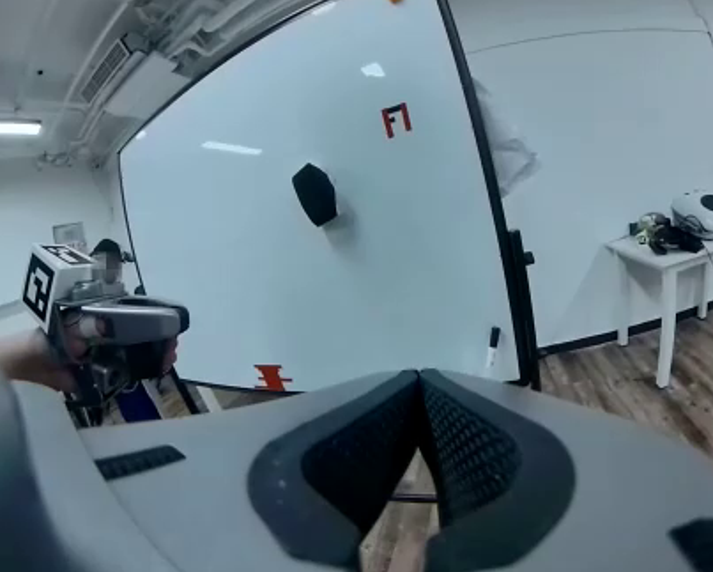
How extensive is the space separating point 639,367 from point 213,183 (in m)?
2.320

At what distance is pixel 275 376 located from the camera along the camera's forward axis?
75.1cm

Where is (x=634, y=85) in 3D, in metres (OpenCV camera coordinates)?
(1.792, -1.285, 0.839)

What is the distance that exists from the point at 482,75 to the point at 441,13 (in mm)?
1400

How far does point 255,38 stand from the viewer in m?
0.480

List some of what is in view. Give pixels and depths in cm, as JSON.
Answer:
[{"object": "marker", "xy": [494, 339], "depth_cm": 47.1}]

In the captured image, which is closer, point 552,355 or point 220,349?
point 220,349

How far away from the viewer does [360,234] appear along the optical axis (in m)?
0.524

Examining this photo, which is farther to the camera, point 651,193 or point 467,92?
point 651,193

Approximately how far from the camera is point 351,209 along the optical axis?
0.515 meters

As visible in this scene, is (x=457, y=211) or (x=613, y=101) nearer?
(x=457, y=211)

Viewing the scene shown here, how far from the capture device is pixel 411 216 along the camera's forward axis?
18.69 inches

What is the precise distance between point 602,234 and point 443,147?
66.22 inches

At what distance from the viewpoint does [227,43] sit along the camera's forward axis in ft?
4.976

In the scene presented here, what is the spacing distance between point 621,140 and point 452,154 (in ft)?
5.804

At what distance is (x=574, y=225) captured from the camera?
4.348 feet

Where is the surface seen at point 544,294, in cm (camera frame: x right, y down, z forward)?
(125.8, 10.0, 153.7)

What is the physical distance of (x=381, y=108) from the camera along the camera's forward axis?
431mm
